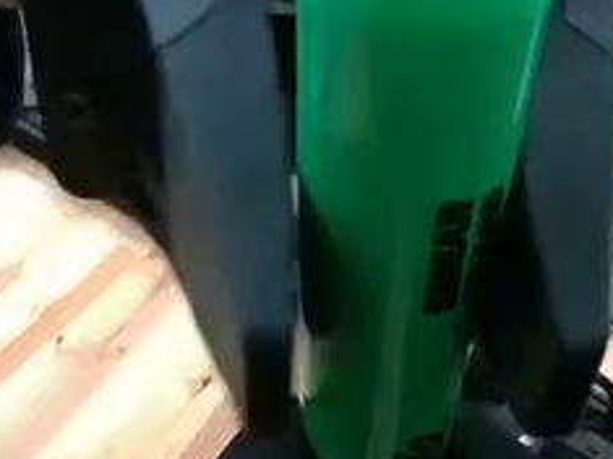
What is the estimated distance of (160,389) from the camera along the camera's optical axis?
1.602 feet

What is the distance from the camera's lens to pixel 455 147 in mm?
61

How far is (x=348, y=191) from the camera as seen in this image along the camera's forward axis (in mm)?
66

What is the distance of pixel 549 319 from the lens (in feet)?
0.219

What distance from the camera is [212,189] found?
0.240 ft

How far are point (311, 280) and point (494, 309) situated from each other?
0.055 feet

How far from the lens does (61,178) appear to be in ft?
0.418

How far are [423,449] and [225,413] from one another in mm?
422

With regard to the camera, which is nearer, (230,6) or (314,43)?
(314,43)

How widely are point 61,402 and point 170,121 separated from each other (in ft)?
1.346

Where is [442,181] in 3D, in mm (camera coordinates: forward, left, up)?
(63, -10, 3)

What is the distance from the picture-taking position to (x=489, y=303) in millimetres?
76

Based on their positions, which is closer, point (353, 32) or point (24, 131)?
point (353, 32)

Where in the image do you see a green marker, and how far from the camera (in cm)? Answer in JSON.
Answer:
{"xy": [416, 215], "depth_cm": 6.4}

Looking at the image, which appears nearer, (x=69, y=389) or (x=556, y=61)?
(x=556, y=61)

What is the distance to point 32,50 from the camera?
0.381 ft

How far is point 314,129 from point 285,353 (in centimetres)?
1.8

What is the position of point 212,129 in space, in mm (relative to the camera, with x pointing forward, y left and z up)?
(77, 8, 9)
